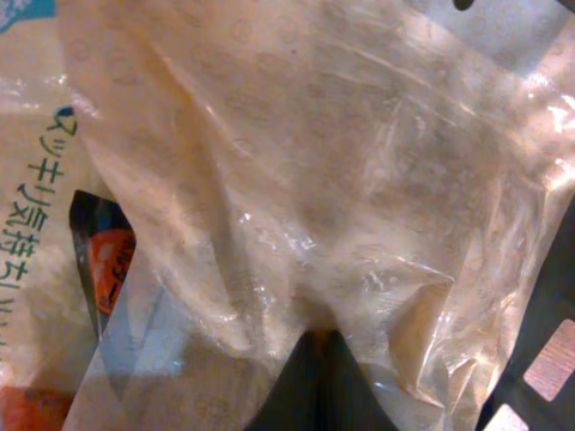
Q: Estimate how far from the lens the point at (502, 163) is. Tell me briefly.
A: It's roughly 4.5 inches from the lens.
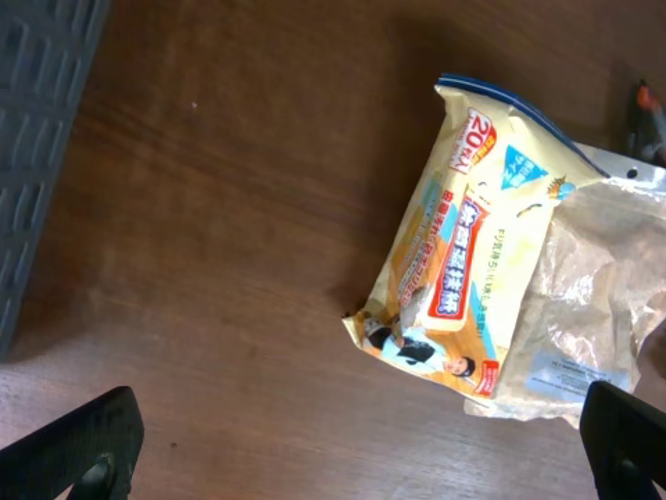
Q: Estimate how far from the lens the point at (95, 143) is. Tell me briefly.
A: It's roughly 12.3 inches from the lens.
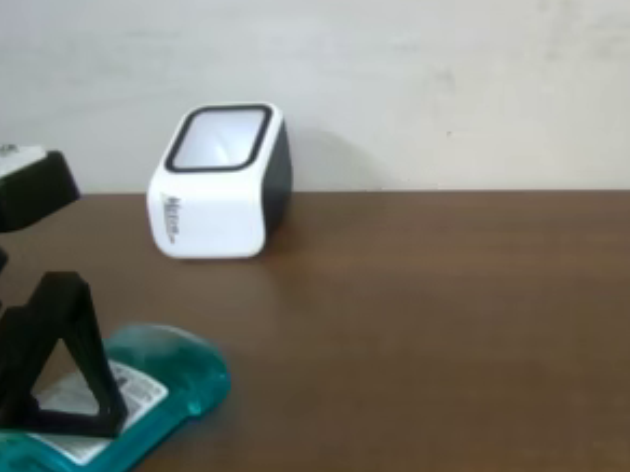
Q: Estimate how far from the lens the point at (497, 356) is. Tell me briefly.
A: It's roughly 15.7 inches from the lens.
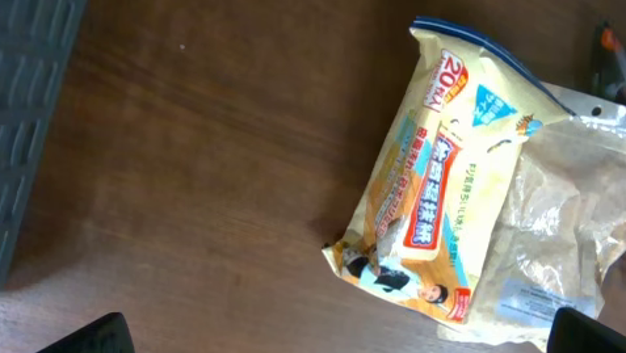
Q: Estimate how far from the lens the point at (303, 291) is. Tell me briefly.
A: It's roughly 13.8 inches from the lens.
